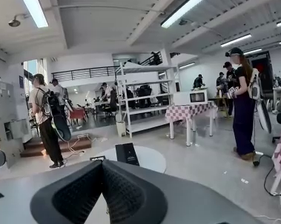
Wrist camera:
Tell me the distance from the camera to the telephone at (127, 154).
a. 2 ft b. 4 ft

a

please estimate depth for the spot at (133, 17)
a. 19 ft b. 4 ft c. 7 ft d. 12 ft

c

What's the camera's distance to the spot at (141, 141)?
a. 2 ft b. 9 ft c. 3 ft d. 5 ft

b

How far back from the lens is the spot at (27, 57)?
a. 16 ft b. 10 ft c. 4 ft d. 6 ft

d

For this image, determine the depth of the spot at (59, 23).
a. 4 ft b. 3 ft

a

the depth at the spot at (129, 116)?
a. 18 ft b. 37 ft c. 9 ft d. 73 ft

c

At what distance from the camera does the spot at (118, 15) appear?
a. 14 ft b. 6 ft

b

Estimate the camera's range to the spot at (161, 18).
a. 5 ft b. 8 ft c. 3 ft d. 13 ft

b

